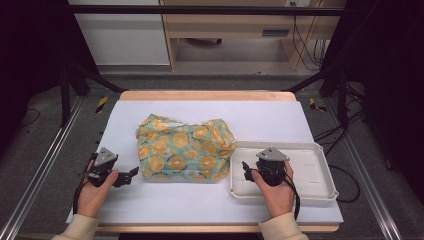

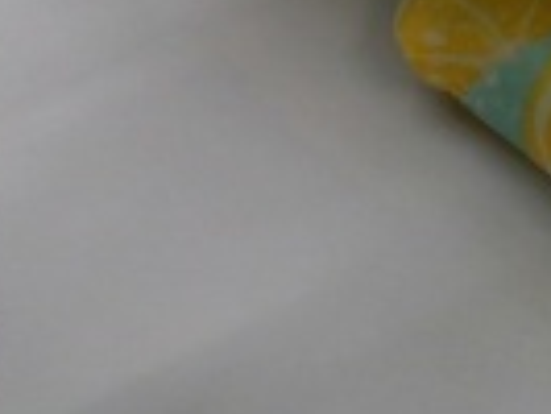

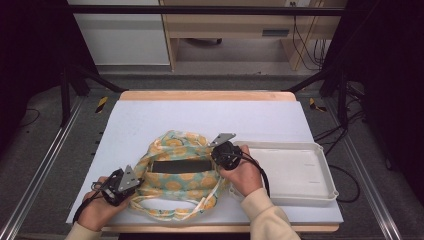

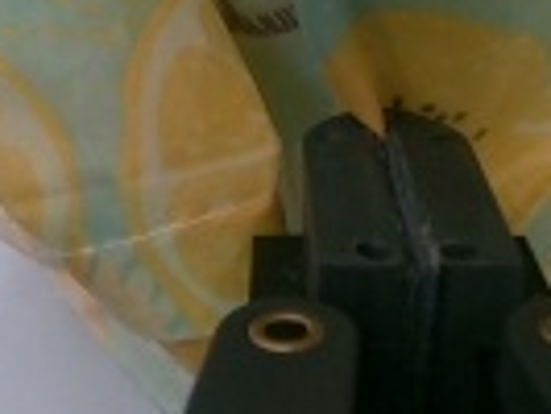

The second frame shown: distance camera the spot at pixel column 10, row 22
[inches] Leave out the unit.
6.8

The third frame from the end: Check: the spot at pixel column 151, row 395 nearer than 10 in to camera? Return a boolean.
true

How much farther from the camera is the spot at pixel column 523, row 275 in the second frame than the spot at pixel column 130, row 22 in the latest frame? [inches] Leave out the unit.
1.8

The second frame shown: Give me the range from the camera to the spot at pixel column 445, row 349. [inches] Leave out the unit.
5.3

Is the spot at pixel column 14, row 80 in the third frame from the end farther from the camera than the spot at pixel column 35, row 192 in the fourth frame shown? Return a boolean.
true

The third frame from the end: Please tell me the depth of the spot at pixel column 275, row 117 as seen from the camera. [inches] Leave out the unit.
6.2

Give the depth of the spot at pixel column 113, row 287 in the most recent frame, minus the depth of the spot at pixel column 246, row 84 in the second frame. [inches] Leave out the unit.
-2.4

